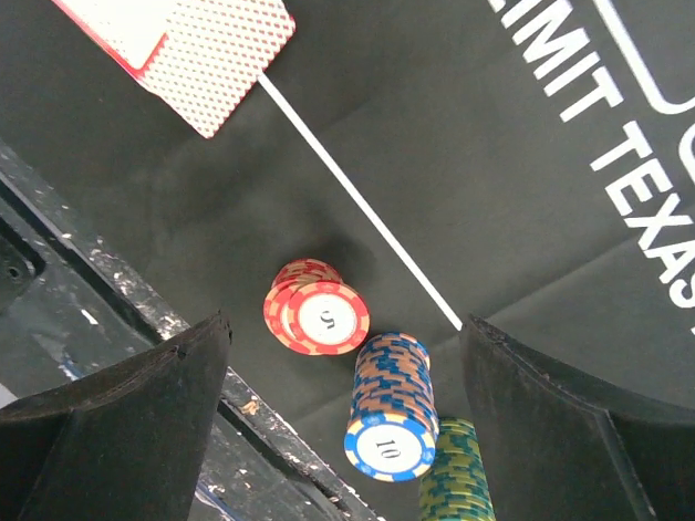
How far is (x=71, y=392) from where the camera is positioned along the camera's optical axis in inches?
3.16

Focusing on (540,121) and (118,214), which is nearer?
(540,121)

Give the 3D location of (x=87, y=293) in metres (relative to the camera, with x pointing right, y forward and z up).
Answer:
(-0.162, 0.268, -0.021)

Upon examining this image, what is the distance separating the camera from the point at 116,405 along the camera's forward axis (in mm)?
77

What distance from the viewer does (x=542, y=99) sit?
18.6 centimetres

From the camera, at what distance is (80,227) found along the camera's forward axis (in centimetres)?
25.4

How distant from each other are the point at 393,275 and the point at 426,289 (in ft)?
0.062

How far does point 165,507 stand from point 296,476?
23.9 centimetres

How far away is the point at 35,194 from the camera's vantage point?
0.245 meters

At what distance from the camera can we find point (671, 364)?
0.745 ft

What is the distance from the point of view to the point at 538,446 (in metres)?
0.087

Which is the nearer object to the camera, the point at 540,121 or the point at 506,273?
the point at 540,121

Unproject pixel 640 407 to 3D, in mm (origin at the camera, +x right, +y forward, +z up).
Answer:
(48, 70, -24)

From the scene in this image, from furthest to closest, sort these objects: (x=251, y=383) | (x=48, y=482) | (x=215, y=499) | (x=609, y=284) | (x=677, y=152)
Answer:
(x=215, y=499)
(x=251, y=383)
(x=609, y=284)
(x=677, y=152)
(x=48, y=482)

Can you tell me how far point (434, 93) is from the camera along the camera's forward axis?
192 mm

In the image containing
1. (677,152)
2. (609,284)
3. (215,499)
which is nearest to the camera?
(677,152)

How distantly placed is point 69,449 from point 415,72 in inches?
7.15

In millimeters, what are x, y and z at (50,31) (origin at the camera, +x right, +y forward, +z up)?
(-140, 203, 108)

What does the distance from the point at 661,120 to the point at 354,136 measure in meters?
0.132

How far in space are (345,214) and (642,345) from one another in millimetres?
170

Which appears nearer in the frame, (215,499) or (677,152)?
(677,152)

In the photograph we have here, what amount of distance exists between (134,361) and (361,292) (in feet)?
0.485

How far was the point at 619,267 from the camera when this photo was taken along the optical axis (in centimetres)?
21.0
